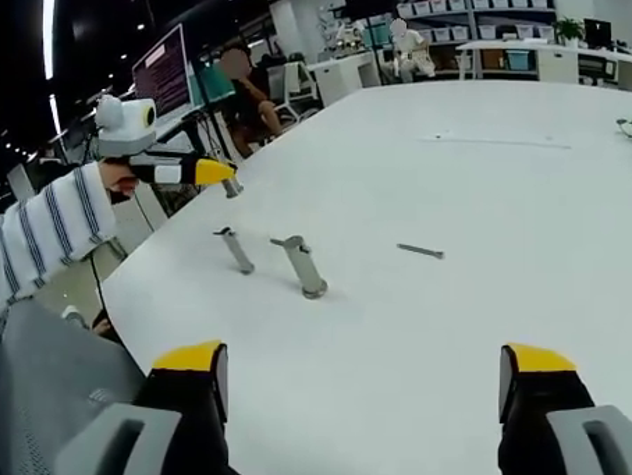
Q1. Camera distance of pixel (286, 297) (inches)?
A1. 12.0 in

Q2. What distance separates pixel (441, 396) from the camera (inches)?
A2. 6.8 in

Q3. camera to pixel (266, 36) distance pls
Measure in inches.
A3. 197.9 in

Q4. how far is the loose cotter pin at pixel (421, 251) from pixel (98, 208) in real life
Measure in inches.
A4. 14.6 in

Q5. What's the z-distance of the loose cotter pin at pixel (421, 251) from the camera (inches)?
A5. 11.6 in

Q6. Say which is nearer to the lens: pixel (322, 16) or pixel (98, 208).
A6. pixel (98, 208)

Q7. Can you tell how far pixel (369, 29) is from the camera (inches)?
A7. 123.3 in

